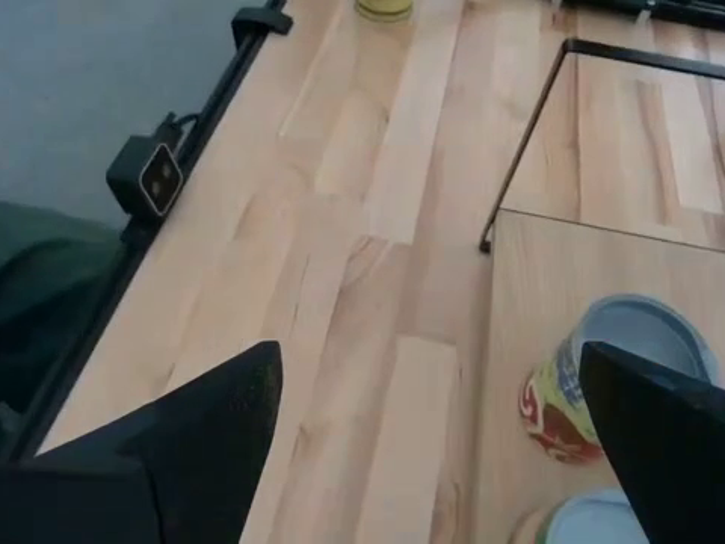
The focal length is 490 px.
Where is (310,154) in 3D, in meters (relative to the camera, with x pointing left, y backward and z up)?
(0.045, -0.435, 0.102)

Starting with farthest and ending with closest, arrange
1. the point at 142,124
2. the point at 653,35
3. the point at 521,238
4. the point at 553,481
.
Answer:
the point at 142,124 → the point at 653,35 → the point at 521,238 → the point at 553,481

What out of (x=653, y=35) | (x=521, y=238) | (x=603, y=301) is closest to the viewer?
(x=603, y=301)

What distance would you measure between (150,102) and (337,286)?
1.498 m

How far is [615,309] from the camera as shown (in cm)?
22.6

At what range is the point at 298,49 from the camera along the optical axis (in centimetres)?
51.0

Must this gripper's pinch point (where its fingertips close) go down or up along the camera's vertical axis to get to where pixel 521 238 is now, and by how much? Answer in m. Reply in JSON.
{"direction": "up", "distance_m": 0.043}

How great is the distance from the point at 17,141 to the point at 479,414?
1683 mm

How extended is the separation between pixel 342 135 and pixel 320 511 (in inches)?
12.17

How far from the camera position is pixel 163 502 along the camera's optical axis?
62 millimetres

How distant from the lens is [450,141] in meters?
0.452

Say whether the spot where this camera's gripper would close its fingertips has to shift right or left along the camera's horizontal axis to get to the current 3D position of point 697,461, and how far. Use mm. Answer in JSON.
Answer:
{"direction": "right", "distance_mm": 34}

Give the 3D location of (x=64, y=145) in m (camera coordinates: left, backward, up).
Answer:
(0.871, -1.487, 0.369)

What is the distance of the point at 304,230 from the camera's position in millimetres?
393

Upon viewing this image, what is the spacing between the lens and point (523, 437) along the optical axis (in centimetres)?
27.0

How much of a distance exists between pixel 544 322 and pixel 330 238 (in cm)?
17.4

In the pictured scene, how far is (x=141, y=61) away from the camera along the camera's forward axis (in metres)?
1.701

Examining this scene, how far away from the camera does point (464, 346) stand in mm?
347

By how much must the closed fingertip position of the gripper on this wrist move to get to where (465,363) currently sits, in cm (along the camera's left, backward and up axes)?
(-5.6, -23.2, -4.5)

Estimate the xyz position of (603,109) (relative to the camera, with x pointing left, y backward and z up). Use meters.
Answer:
(-0.247, -0.488, 0.166)

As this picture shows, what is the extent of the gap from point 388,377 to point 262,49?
36.5cm

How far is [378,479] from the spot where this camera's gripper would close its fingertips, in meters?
0.219

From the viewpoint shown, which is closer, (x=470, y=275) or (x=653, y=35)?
(x=470, y=275)

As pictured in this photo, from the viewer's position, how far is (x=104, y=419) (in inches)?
12.27

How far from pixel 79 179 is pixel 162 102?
36.7 centimetres

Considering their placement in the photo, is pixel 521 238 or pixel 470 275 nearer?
pixel 521 238
